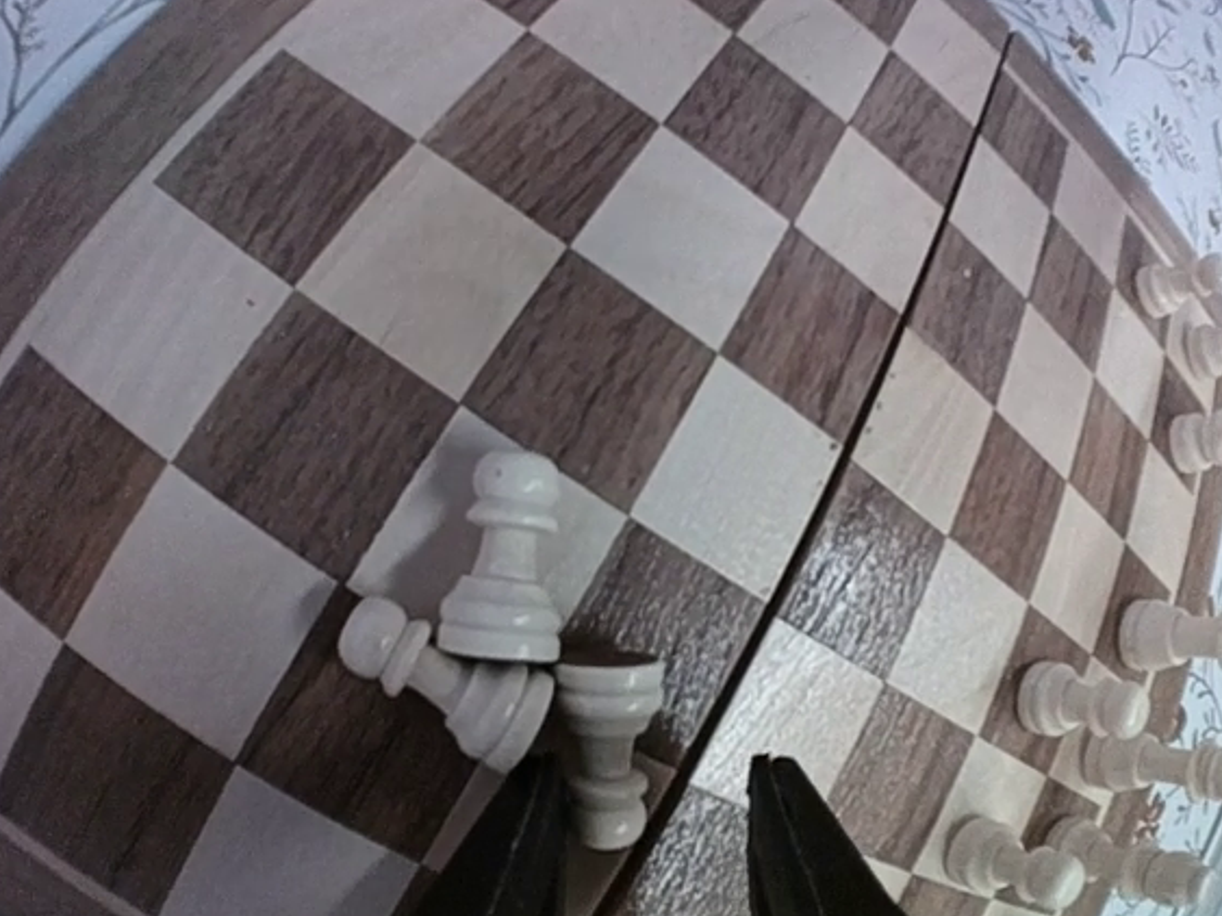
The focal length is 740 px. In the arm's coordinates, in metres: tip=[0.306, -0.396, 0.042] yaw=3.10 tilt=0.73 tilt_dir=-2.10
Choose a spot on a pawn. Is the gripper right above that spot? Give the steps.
Pawn: at (495, 706)
Going straight down, the gripper lands at: (651, 782)
Error right in the image ≈ -0.023 m
Error up in the image ≈ 0.013 m
Image right, in the arm's axes = (cos(yaw), sin(yaw)) = (cos(3.10), sin(3.10)) = (-0.999, 0.042)
Image up, in the arm's axes = (-sin(yaw), cos(yaw)) = (-0.042, -0.999)
Move = error right × image right + error up × image up = -0.023 × (-0.999, 0.042) + 0.013 × (-0.042, -0.999) = (0.022, -0.014) m
Target = tip + move = (0.306, -0.396) + (0.022, -0.014) = (0.328, -0.410) m
Length of the move = √(0.022² + (-0.014)²) = 0.026 m
Lined up (within 0.02 m)? 0.026 ≥ 0.02, so no
